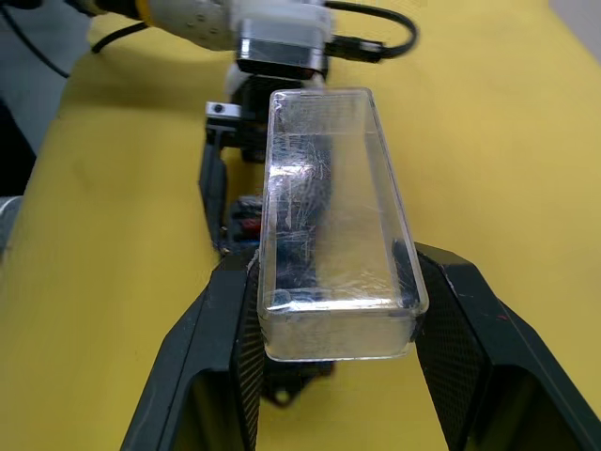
the spot at (162, 17) depth value: 10.0 in.
the spot at (340, 271) range from camera: 3.2 in.
measured depth of the spot at (226, 334): 2.5 in.
direct distance the spot at (304, 57)–the spot at (162, 17): 5.9 in.
